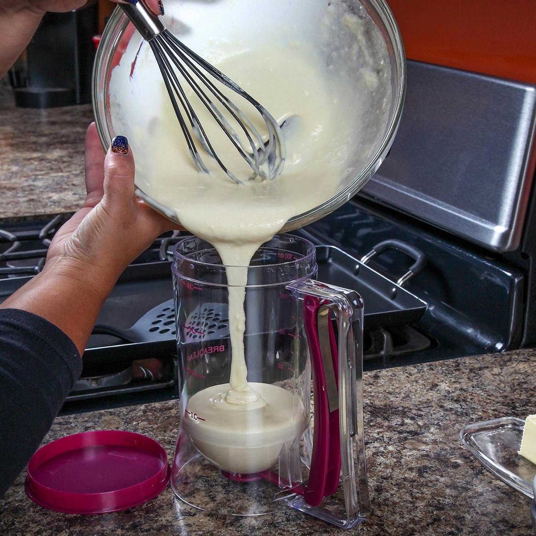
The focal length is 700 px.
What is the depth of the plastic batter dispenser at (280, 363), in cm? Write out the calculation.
Edges: (274, 237), (274, 513)
True size ≈ 23.0 cm
Size in the image = 513 − 237 = 276 px
Distance from the camera = focal length × true size ÷ size in the image = 700 × 23.0 ÷ 276 = 58.3 cm
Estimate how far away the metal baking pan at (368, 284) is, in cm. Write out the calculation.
Edges: (316, 249), (420, 318)
True size ≈ 18.6 cm
Size in the image = √((420 − 316)² + (318 − 249)²) = 125 px
Distance from the camera = focal length × true size ÷ size in the image = 700 × 18.6 ÷ 125 = 104.2 cm
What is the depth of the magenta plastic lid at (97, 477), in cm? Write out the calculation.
Edges: (27, 471), (169, 471)
True size ≈ 12.6 cm
Size in the image = 169 − 27 = 142 px
Distance from the camera = focal length × true size ÷ size in the image = 700 × 12.6 ÷ 142 = 62.1 cm
